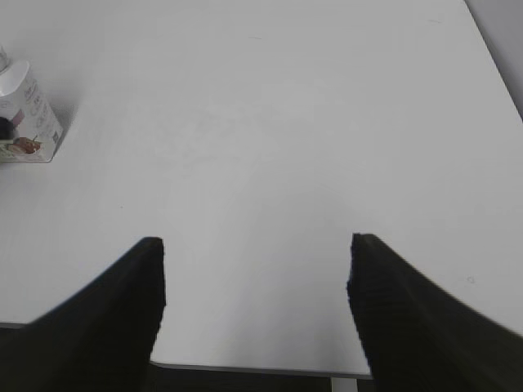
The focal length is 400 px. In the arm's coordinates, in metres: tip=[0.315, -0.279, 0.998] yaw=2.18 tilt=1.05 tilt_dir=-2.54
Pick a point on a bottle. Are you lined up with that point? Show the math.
Bottle: at (31, 131)
Spot straight below the gripper: (251, 390)
Gap right in the picture ≈ -0.212 m
Gap up in the picture ≈ 0.224 m
Picture right, in the arm's axes = (cos(yaw), sin(yaw)) = (cos(2.18), sin(2.18)) = (-0.572, 0.820)
Picture up, in the arm's axes = (-sin(yaw), cos(yaw)) = (-0.820, -0.572)
Move = gap right × picture right + gap up × picture up = -0.212 × (-0.572, 0.820) + 0.224 × (-0.820, -0.572) = (-0.062, -0.302) m
New position = tip + move = (0.315, -0.279) + (-0.062, -0.302) = (0.253, -0.581) m
Length of the move = √((-0.062)² + (-0.302)²) = 0.308 m
Lined up (within 0.02 m)? 0.308 ≥ 0.02, so no
